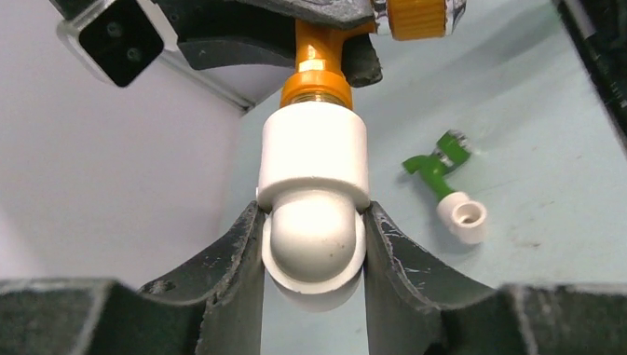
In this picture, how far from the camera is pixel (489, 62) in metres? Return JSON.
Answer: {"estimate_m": 0.508}
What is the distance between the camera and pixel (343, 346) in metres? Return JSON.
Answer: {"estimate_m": 0.501}
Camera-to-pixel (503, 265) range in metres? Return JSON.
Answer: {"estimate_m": 0.395}
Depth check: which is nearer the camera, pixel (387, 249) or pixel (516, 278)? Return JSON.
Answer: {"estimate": "pixel (387, 249)"}
